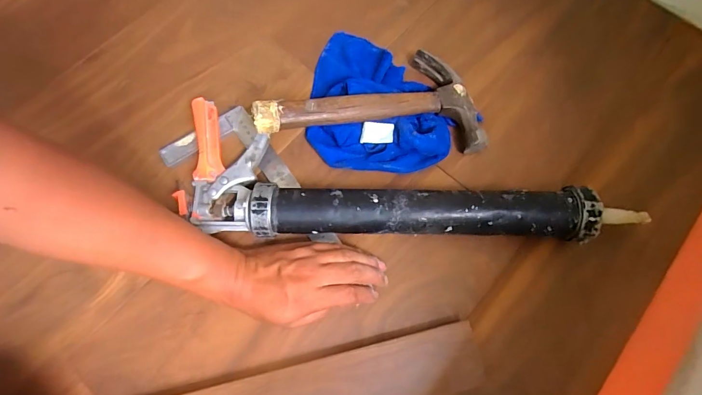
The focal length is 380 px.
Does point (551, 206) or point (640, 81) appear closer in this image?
point (551, 206)

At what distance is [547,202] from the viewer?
1.359 ft

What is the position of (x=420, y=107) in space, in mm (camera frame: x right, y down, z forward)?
(88, -114, 480)

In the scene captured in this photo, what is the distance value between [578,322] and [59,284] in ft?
1.949

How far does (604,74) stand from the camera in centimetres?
52.3

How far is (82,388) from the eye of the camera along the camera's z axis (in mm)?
397

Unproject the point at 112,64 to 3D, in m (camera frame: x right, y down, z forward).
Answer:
(-0.331, -0.185, 0.526)

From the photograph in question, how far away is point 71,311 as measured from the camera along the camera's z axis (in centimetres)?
42.7

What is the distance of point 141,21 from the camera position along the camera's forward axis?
55.3cm

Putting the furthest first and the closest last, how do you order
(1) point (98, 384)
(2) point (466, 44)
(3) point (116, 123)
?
(2) point (466, 44) → (3) point (116, 123) → (1) point (98, 384)

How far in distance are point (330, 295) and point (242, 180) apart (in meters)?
0.170

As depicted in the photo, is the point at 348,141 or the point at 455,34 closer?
the point at 348,141

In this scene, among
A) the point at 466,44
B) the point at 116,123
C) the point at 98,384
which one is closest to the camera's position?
the point at 98,384

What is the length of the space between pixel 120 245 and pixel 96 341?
7.32 inches

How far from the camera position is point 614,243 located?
17.75 inches

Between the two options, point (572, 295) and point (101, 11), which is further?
point (101, 11)

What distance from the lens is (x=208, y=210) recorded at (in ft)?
1.439

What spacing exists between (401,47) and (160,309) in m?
0.457

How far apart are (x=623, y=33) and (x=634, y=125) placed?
148mm

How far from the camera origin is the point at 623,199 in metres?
0.471

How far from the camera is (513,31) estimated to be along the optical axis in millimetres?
546

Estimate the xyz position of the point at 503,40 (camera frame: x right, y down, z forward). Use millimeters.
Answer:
(218, -225, 544)

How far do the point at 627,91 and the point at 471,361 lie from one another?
16.61 inches
